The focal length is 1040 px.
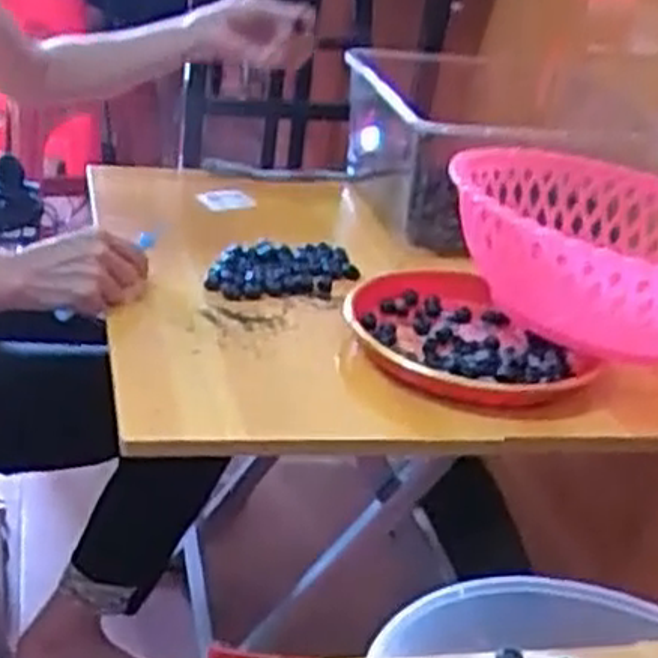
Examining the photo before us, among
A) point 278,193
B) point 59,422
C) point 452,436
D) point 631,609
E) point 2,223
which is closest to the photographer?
point 631,609

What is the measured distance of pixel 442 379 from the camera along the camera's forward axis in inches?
34.14

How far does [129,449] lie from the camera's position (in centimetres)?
78.0

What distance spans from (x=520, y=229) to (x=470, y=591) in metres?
0.375

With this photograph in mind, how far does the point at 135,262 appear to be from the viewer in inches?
38.80

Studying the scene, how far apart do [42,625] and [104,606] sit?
75 mm

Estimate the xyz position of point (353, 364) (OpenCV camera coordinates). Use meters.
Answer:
(0.020, 0.033, 0.941)

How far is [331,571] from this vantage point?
3.680 feet

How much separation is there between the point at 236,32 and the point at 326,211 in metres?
0.226

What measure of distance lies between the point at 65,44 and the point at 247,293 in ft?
1.323

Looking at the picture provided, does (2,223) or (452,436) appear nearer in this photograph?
(452,436)

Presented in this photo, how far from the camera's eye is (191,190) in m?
1.289

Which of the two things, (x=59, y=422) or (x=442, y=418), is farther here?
(x=59, y=422)

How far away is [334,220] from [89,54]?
336mm

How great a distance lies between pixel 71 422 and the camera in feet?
3.325

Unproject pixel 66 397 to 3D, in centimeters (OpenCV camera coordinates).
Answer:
(-26.0, 6.7, 100.6)

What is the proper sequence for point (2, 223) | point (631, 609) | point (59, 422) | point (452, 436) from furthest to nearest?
point (2, 223), point (59, 422), point (452, 436), point (631, 609)

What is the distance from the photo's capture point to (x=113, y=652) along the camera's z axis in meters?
1.178

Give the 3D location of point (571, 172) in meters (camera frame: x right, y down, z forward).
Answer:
(0.238, -0.155, 1.115)

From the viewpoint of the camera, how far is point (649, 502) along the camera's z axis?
1295 millimetres

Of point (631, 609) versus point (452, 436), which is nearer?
point (631, 609)

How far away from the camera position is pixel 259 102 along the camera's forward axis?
1.651 meters

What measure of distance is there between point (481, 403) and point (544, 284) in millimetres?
114
